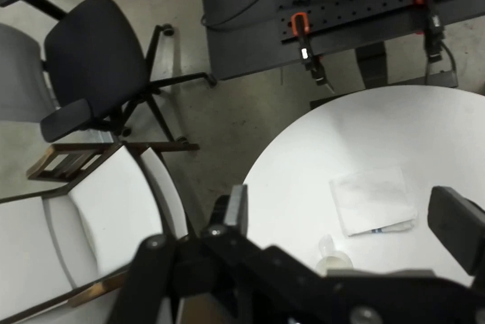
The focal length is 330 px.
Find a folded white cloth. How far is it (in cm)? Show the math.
Pixel: (373, 200)
Edge pixels: (336, 207), (413, 196)
Span in pixels = √((413 - 336)² + (207 - 196)²) = 78 px
True span ≈ 19.3 cm
Distance from the camera = focal length · true span / span in pixels = 330 · 19.3 / 78 = 81.7 cm
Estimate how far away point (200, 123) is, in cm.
229.2
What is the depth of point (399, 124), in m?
0.83
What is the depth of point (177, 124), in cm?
236.3
